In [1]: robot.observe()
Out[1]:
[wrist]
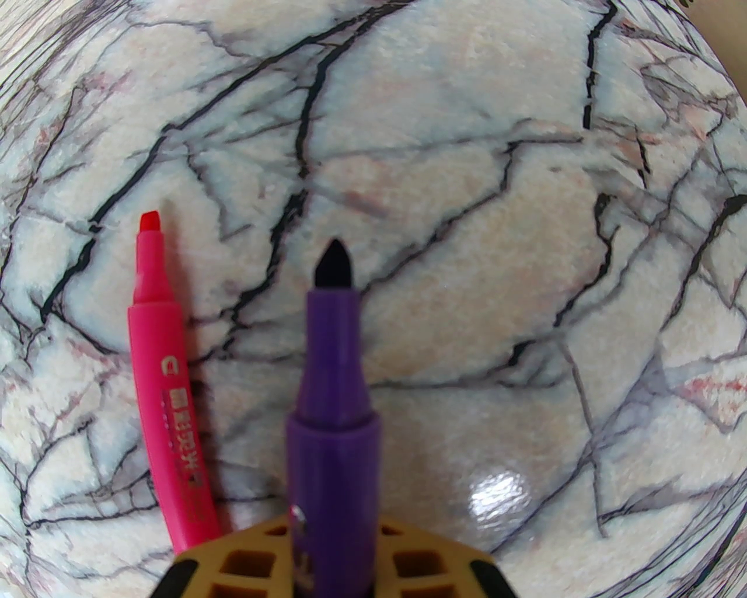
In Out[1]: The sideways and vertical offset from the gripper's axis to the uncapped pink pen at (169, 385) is 43 mm to the left and 26 mm up.
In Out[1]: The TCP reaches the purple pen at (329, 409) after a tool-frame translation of 3 mm to the left, 47 mm up and 17 mm back.
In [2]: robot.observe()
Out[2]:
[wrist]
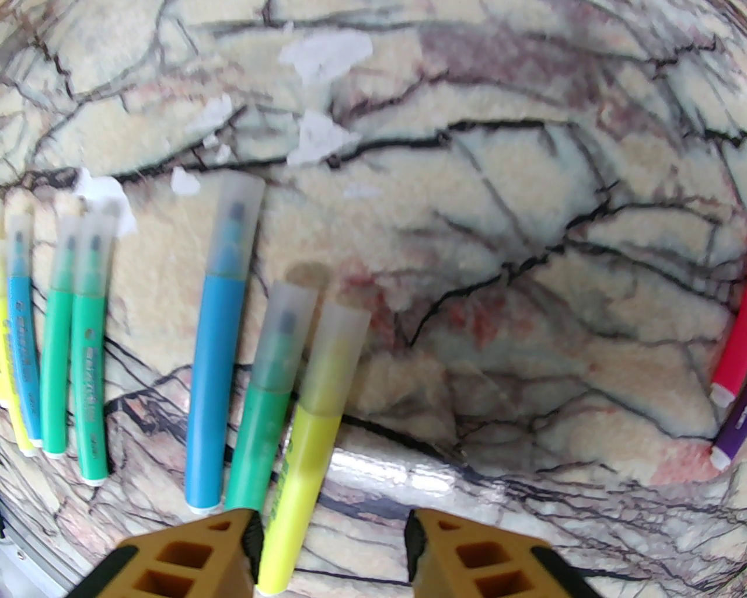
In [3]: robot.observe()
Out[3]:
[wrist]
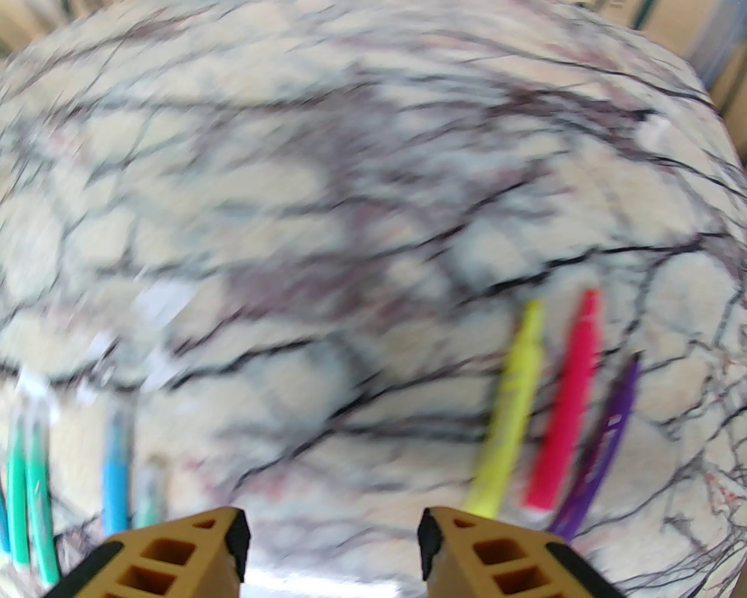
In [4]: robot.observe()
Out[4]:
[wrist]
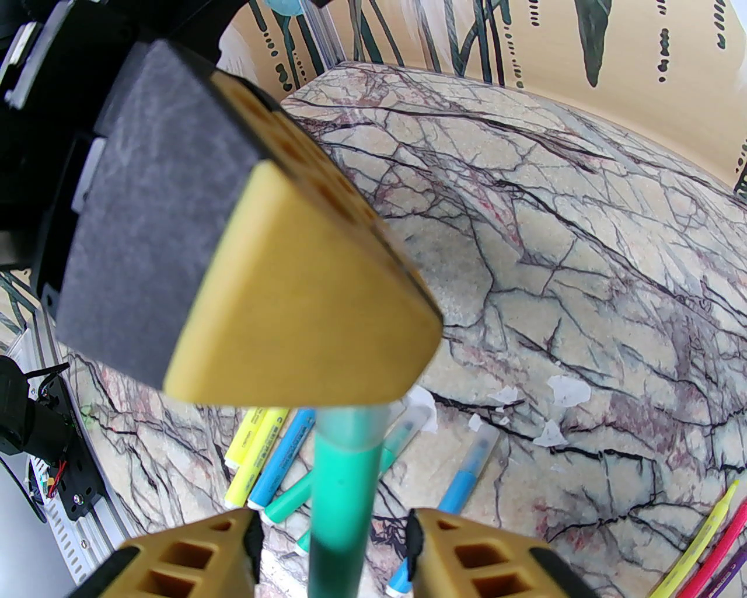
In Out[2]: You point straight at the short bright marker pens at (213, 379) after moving 45 mm to the left and 1 mm up.
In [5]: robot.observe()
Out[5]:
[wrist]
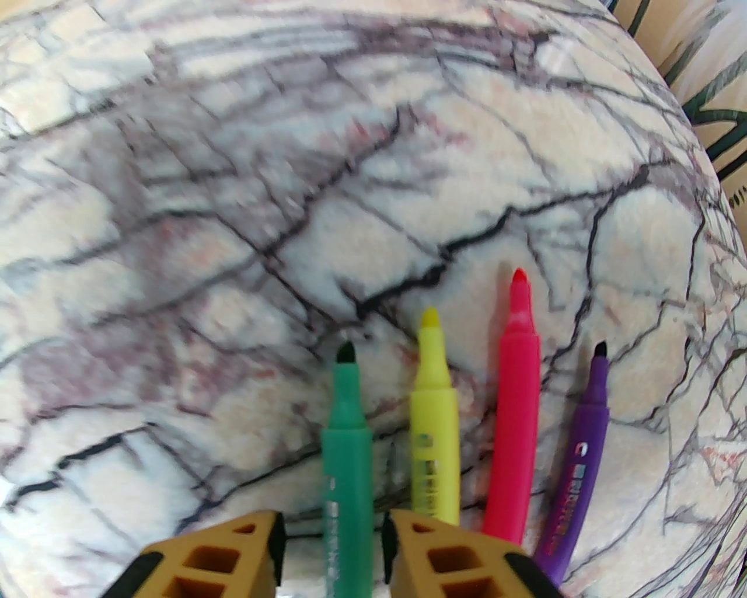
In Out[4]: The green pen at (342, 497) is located 14 mm from the end effector's fingertips.
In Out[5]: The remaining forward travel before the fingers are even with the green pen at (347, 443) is 19 mm.
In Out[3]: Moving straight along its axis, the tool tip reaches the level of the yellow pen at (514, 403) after 62 mm.
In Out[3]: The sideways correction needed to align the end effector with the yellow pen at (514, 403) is 77 mm to the right.
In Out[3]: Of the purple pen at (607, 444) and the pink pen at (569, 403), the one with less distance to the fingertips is the pink pen.
